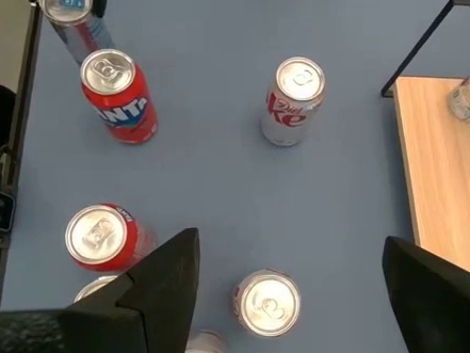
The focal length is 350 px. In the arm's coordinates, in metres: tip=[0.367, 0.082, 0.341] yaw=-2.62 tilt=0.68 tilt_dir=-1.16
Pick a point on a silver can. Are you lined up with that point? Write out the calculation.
Silver can: pixel (266, 302)
Where the gripper would land if lowered straight down: (253, 287)
Error right in the image ≈ 0.012 m
Error up in the image ≈ -0.013 m
Image right, in the arm's axes = (cos(yaw), sin(yaw)) = (cos(-2.62), sin(-2.62)) = (-0.867, -0.498)
Image up, in the arm's axes = (-sin(yaw), cos(yaw)) = (0.498, -0.867)
Move = error right · image right + error up · image up = 0.012 · (-0.867, -0.498) + (-0.013) · (0.498, -0.867) = (-0.017, 0.005) m
Goal = tip + move = (0.367, 0.082) + (-0.017, 0.005) = (0.350, 0.087) m
Distance to move = √((-0.017)² + 0.005²) = 0.018 m
Lined up (within 0.02 m)? 0.018 < 0.02, so yes
